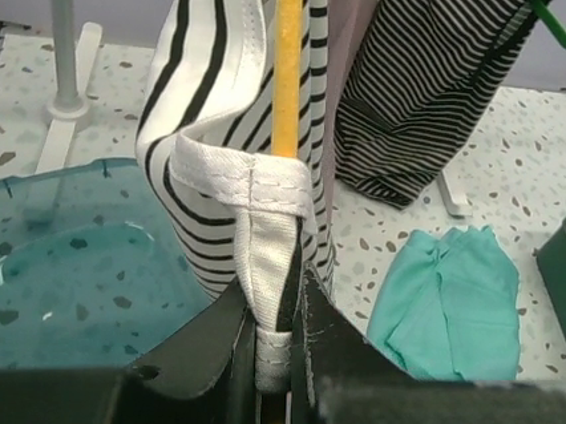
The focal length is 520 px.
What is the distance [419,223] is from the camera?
76.0cm

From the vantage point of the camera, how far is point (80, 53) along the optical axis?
774 mm

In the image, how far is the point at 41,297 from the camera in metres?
0.574

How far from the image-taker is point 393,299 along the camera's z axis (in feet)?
2.180

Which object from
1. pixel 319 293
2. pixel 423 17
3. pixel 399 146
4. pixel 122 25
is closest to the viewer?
pixel 319 293

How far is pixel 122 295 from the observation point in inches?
23.43

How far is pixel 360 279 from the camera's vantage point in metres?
0.680

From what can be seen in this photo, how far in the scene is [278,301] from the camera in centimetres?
10.6

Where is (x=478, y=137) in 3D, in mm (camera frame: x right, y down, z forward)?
(355, -135, 914)

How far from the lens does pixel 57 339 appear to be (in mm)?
552

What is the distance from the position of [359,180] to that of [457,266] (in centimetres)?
18.2

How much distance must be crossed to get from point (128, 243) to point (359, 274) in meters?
0.294

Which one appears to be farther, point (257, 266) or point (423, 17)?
point (423, 17)

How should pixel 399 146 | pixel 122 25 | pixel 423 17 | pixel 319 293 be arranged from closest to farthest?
1. pixel 319 293
2. pixel 423 17
3. pixel 399 146
4. pixel 122 25

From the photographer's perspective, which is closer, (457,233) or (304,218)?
(304,218)

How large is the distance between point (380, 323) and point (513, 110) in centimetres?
59.1

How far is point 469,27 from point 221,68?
54.7cm

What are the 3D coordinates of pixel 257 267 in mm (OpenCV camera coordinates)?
(-5, 11, 109)

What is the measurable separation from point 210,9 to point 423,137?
2.111 ft

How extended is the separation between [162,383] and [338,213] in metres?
0.677

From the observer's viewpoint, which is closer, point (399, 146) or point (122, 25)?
point (399, 146)

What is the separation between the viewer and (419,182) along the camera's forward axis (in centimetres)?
74.4

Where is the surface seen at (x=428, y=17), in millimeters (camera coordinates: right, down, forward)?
(192, -255, 658)
